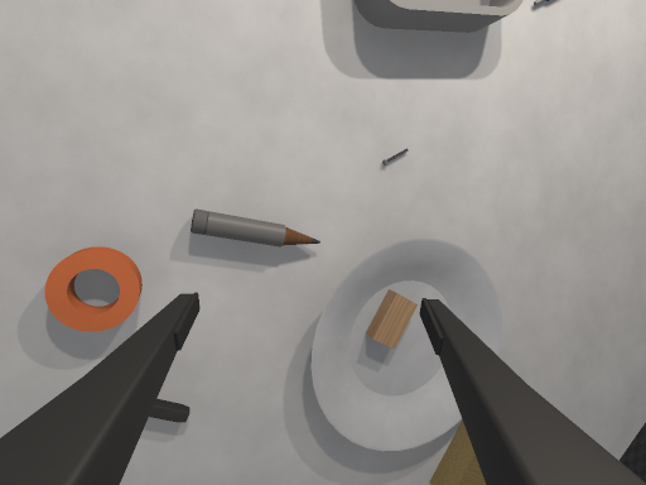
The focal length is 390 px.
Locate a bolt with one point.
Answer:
[394, 157]

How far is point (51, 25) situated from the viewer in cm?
25.4

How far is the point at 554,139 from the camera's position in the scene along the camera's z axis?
0.417 metres

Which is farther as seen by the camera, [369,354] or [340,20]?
[369,354]

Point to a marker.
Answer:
(246, 229)

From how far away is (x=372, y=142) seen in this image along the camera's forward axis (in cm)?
34.4

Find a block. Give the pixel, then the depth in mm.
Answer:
(391,318), 352 mm

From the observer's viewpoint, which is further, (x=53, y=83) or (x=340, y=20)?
(x=340, y=20)

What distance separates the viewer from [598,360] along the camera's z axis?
1.613 ft

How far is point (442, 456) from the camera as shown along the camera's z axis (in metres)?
0.422

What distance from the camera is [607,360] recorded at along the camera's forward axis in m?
0.498

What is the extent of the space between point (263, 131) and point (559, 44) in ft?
1.082

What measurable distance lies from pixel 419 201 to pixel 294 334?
170 mm

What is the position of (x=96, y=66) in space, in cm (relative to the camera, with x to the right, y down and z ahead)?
(-15.6, -12.1, 26.5)

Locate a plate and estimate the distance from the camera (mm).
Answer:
(410, 375), 388 mm

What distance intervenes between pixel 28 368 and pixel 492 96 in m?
0.457

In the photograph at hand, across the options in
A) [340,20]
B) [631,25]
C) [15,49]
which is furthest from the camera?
[631,25]

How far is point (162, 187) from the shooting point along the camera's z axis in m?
0.290

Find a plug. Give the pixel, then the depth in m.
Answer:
(169, 411), 0.302 m

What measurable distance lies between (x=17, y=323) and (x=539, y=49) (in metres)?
0.518

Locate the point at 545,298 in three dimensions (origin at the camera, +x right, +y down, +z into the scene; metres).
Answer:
(0.256, 0.065, 0.444)

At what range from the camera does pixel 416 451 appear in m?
0.409
